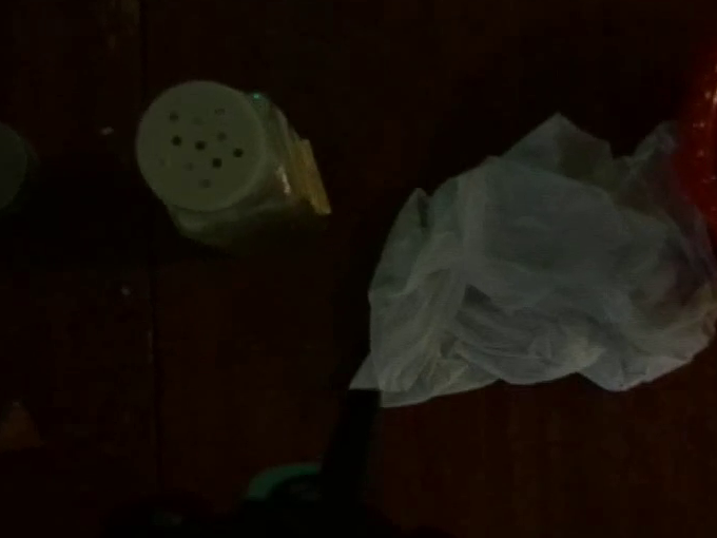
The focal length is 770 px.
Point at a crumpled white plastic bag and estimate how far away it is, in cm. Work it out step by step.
Position in the image: (541, 280)
Endpoints: (523, 138), (541, 382)
Span in pixels = √((541 - 523)² + (382 - 138)²) = 245 px
True span ≈ 10.7 cm
Depth = focal length × true span / span in pixels = 770 × 10.7 / 245 = 33.6 cm
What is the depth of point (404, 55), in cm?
34.1
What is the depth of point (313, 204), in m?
0.316
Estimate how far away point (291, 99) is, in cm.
34.2
